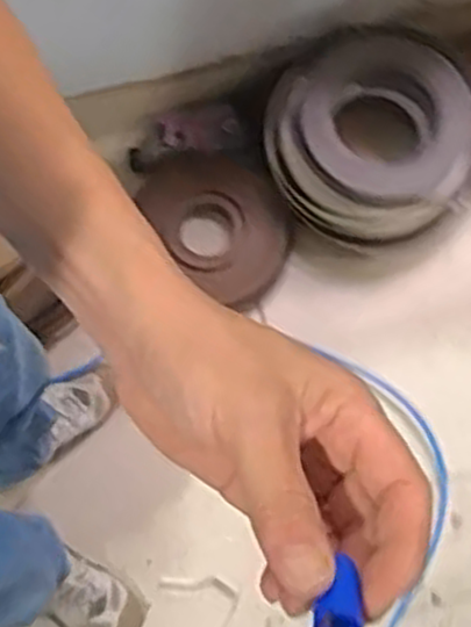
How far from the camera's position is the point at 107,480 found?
1421mm

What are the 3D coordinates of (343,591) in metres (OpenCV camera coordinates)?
(0.036, 0.092, 0.301)

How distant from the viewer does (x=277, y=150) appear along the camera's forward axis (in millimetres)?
1418

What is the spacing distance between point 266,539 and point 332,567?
24mm

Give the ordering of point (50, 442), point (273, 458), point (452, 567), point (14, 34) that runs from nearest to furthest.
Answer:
1. point (273, 458)
2. point (14, 34)
3. point (50, 442)
4. point (452, 567)

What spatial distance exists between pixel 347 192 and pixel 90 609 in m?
0.73

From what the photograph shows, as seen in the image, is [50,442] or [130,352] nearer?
[130,352]

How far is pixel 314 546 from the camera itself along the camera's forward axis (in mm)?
308

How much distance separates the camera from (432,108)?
1365 mm

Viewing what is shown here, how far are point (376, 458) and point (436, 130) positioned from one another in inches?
44.00

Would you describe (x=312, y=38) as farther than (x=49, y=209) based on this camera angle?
Yes

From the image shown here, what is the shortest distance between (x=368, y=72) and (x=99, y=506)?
2.670 ft

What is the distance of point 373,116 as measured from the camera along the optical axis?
1.51 m

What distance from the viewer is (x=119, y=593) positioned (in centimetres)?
134.3

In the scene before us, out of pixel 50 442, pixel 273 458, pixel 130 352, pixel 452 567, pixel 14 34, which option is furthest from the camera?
pixel 452 567

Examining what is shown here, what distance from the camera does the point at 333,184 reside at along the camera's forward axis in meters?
1.35

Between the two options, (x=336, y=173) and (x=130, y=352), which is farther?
(x=336, y=173)

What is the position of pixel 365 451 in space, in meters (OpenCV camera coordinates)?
(0.049, 0.051, 0.334)

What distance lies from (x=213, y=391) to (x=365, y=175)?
1.07 meters

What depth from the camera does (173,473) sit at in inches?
56.41

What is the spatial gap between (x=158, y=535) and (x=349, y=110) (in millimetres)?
788

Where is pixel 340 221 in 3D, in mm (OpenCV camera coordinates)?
(168, -149, 1393)

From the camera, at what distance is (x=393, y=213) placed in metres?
1.37
